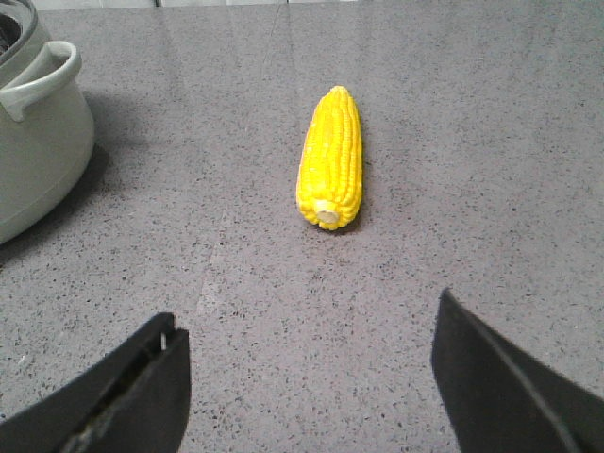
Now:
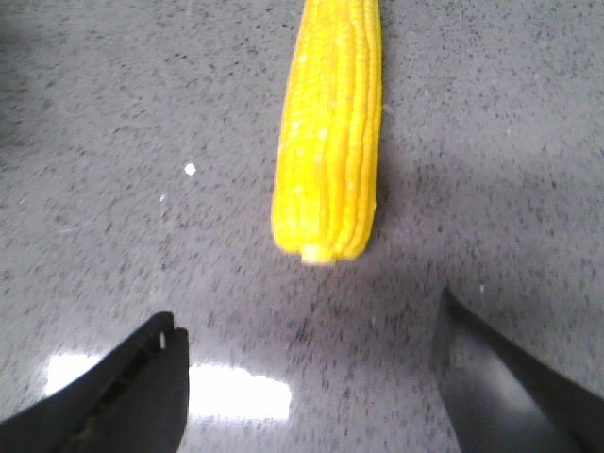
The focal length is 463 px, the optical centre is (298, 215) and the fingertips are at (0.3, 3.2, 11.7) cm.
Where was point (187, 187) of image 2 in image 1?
[240, 203]
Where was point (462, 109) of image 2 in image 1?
[416, 163]
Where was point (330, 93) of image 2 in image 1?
[330, 131]
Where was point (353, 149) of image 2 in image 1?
[344, 153]
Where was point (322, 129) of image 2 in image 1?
[325, 143]
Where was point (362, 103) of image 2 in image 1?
[349, 137]
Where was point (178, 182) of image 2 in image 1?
[235, 201]
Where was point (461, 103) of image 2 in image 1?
[415, 160]
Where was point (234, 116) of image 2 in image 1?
[272, 170]
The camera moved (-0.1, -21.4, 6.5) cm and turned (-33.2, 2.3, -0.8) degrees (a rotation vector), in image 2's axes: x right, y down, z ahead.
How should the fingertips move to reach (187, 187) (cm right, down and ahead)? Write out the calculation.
Match in image 1: (240, 203)
Lens distortion: small
Without the rotation = (240, 203) rotated by (33.2, -2.3, 0.8) degrees = (208, -108)
Parallax in y = -108 − 187 = -295 px
Pixels from centre = -108 − 215 = -323 px
Depth = (focal length × move down − pixels from centre × move ahead) ÷ parallax = (463 × (-21.4) − (-323) × 6.5) ÷ (-295) = (-9908.2 − (-2099.5)) ÷ (-295) = -7808.7 ÷ (-295) = 26.5 cm
Right of the camera = (x − centre x) × depth ÷ focal length = (187 − 298) × 26.5 ÷ 463 = -6.4 cm
Down from the camera = (y − centre y) × depth ÷ focal length = (187 − 215) × 26.5 ÷ 463 = -1.6 cm
Offset = (right, down, depth) − fingertips = (-6.4, -1.6, 26.5) − (0.3, 3.2, 11.7) = (-6.7, -4.8, 14.8) cm
Between the fingers? no
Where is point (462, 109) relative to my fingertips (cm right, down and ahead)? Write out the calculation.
Match in image 1: (416, 163)
Lens distortion: small
Without the rotation = (416, 163) rotated by (33.2, -2.3, 0.8) degrees = (430, -163)
Parallax in y = -163 − 109 = -272 px
Pixels from centre = -163 − 215 = -378 px
Depth = (focal length × move down − pixels from centre × move ahead) ÷ parallax = (463 × (-21.4) − (-378) × 6.5) ÷ (-272) = (-9908.2 − (-2457)) ÷ (-272) = -7451.2 ÷ (-272) = 27.4 cm
Right of the camera = (x − centre x) × depth ÷ focal length = (462 − 298) × 27.4 ÷ 463 = 9.7 cm
Down from the camera = (y − centre y) × depth ÷ focal length = (109 − 215) × 27.4 ÷ 463 = -6.3 cm
Offset = (right, down, depth) − fingertips = (9.7, -6.3, 27.4) − (0.3, 3.2, 11.7) = (9.4, -9.5, 15.7) cm
Between the fingers? no
